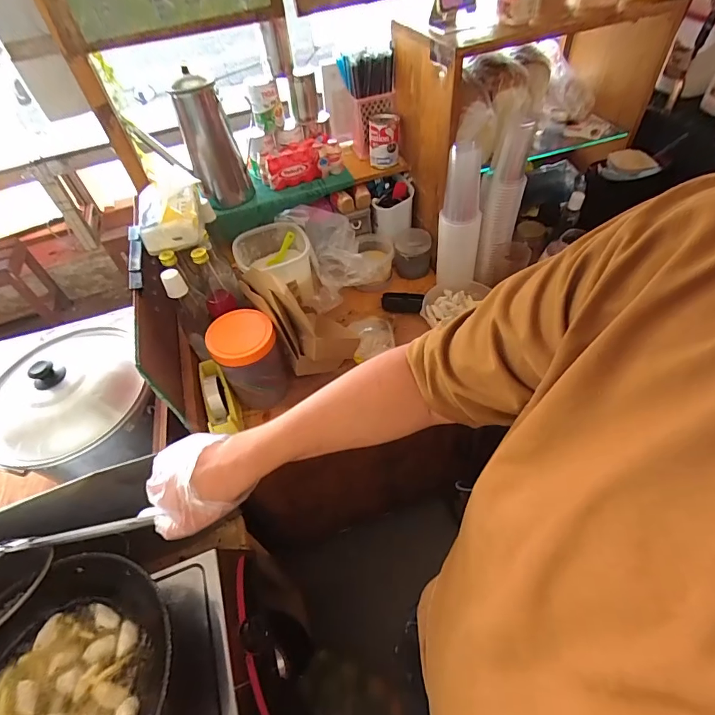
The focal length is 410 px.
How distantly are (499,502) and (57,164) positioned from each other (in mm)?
2580

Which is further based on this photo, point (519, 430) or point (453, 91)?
point (453, 91)

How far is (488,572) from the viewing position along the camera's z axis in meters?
0.308

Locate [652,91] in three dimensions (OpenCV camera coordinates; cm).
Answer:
(67.1, -60.5, 93.4)

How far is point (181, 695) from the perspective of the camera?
0.579 metres

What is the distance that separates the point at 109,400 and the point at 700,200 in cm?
90.1

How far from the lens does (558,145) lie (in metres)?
0.974

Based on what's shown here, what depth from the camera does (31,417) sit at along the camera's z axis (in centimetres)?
71.9

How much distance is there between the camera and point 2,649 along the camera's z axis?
569mm

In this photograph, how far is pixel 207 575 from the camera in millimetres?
679

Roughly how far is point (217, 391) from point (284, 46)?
71.7 cm

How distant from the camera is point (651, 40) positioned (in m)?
0.852

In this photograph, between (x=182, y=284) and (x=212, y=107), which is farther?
(x=212, y=107)

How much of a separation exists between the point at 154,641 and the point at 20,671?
0.579ft

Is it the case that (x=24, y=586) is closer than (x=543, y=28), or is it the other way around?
(x=24, y=586)

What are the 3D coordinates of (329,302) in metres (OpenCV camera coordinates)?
(-0.064, -0.125, 0.941)

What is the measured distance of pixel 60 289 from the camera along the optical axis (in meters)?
2.386

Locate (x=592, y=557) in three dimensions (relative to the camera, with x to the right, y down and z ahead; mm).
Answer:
(125, 107, 218)

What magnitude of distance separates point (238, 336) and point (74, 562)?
1.375ft

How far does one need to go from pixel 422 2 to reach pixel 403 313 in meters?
0.595

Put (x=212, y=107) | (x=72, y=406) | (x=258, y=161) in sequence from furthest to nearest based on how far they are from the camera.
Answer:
(x=258, y=161), (x=212, y=107), (x=72, y=406)

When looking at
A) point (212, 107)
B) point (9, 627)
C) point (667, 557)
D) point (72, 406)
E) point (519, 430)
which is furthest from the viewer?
point (212, 107)

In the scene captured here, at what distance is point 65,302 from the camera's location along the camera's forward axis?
239.1 centimetres
